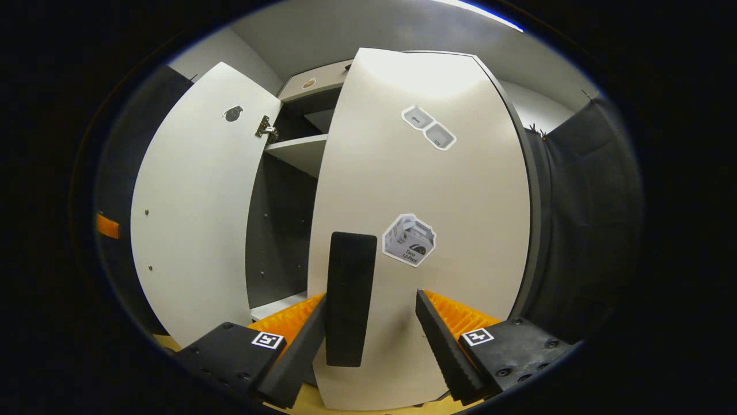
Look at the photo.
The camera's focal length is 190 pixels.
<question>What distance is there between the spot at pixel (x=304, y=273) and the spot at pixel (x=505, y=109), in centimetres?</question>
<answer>69.7 centimetres.</answer>
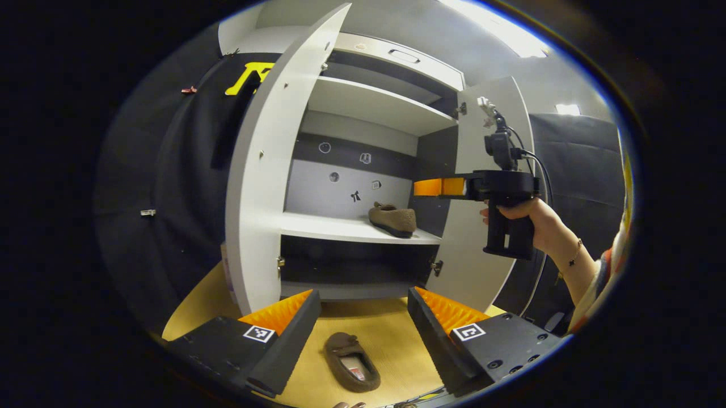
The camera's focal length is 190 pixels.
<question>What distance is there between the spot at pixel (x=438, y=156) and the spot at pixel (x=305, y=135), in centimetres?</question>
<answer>50.4 centimetres.</answer>
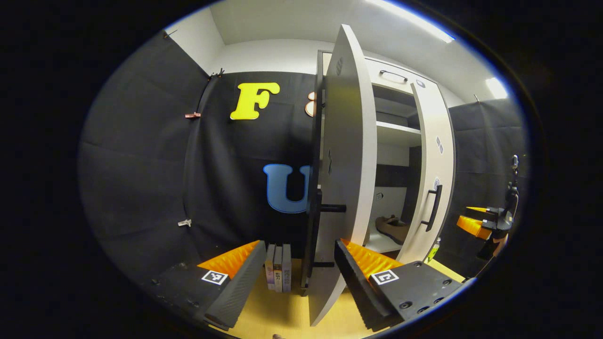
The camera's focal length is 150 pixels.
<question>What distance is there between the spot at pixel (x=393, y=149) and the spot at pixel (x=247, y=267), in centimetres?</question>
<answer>77.3 centimetres.</answer>
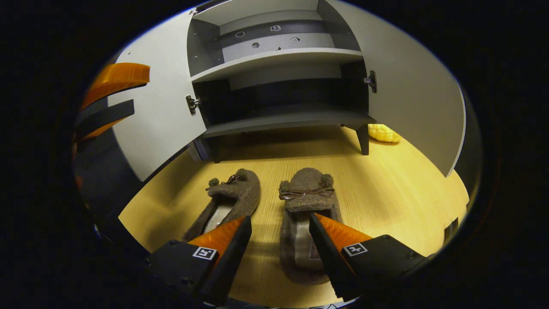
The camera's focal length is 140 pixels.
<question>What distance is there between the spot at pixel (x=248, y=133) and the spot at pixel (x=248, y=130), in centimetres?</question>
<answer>32.3 centimetres.</answer>
